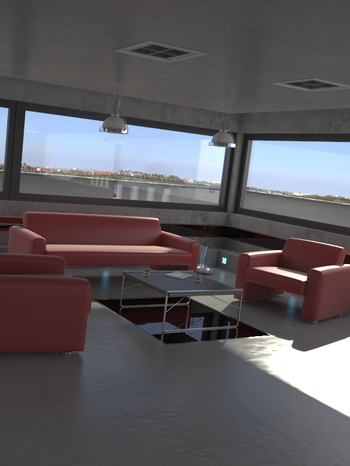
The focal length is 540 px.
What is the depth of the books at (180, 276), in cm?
648.7
